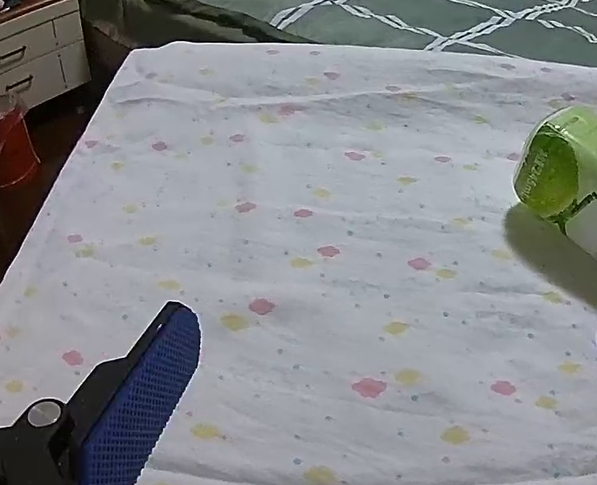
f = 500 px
From where the camera stands, is the surface at (x=594, y=133) or the surface at (x=236, y=174) closer?

The surface at (x=594, y=133) is closest.

From where the camera stands, is the surface at (x=578, y=141) or the surface at (x=242, y=179) closer?

The surface at (x=578, y=141) is closest.

From where the camera stands, is the surface at (x=529, y=306) or the surface at (x=82, y=100) closer?

The surface at (x=529, y=306) is closest.

Estimate the camera's range to the surface at (x=422, y=63).

Looks like 32.2 centimeters.

How far apart are the surface at (x=578, y=141) and the surface at (x=594, y=133) in real space, point to point?

About 1.3 centimeters.

